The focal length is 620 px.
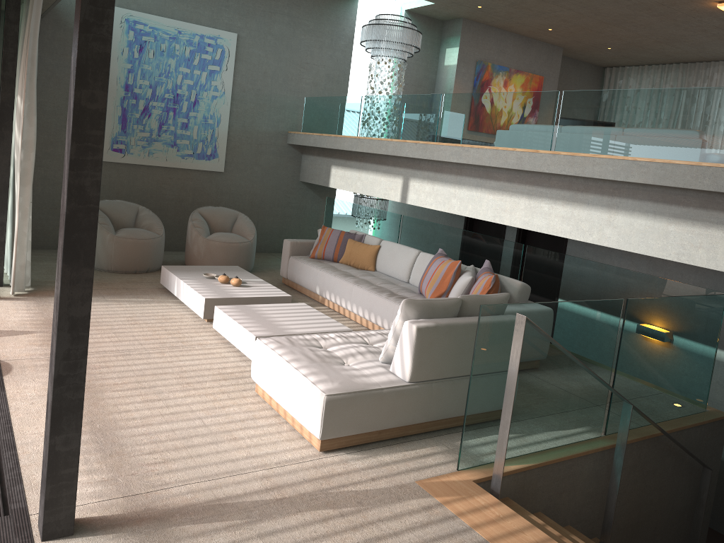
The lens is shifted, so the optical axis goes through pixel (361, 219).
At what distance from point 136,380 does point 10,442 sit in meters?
1.07

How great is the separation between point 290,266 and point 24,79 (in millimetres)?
3475

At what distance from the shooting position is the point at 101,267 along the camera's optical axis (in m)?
7.39

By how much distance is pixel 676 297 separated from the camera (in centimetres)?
459

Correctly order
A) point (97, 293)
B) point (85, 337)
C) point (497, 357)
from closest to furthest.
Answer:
1. point (85, 337)
2. point (497, 357)
3. point (97, 293)

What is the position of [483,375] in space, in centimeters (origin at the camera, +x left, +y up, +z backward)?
(-70, -90, -359)

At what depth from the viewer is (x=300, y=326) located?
5247 mm

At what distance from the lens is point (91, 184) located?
2465 millimetres

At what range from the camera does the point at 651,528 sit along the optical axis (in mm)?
4681

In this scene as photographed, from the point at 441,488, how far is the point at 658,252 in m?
2.81

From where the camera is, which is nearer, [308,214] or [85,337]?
[85,337]

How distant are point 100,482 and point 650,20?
971cm

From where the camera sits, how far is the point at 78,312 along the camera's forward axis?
8.24 ft

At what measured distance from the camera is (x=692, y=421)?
4.84 metres

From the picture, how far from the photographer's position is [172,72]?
8.79m

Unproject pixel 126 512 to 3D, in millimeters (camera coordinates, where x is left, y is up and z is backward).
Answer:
(1069, -1329, -2833)

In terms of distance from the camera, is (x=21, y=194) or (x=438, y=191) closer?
(x=21, y=194)

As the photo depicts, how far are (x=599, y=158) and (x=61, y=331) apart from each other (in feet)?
13.9

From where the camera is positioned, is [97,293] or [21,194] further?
[97,293]

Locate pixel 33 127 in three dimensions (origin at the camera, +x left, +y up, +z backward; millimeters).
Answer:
(3120, 869, -5936)

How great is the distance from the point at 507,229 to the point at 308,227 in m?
3.40

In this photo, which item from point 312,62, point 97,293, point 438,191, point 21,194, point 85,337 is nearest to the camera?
point 85,337

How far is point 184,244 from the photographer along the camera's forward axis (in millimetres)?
9280
